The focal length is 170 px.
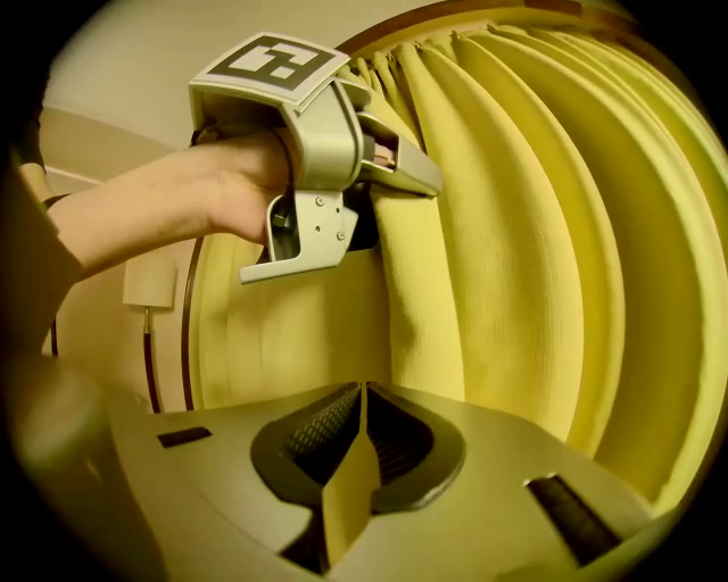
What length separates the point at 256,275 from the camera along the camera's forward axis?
0.259 feet

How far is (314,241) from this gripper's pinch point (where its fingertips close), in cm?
8.6

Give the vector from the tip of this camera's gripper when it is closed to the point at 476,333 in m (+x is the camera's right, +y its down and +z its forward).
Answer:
(0.103, -0.018, 0.025)

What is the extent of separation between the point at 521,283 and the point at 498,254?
0.034m

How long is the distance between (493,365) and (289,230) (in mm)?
191

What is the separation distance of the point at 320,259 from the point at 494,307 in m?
0.145

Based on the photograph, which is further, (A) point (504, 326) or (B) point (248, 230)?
(A) point (504, 326)

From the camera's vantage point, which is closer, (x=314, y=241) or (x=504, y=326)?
(x=314, y=241)

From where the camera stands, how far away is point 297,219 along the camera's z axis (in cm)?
8.5

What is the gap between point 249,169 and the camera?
78mm

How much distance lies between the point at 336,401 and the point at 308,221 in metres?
0.096

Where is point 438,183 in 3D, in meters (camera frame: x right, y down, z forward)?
(0.061, -0.092, 0.123)

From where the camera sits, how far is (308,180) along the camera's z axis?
78 millimetres

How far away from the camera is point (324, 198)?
9.0 cm

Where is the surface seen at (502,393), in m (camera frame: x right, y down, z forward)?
(0.125, 0.093, 0.119)

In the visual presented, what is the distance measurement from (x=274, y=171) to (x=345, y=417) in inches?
5.92

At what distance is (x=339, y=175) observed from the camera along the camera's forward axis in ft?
0.270

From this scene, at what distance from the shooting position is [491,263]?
0.131 meters

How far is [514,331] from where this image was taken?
0.400 feet

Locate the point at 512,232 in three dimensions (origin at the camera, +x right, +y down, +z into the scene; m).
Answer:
(0.138, -0.057, 0.127)

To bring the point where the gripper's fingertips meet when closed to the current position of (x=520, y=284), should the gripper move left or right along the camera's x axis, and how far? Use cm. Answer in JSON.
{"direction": "right", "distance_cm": 14.6}

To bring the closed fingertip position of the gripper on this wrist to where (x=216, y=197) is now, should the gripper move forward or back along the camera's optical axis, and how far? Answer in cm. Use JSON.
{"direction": "back", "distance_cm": 2.7}

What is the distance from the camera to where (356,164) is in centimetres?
8.1
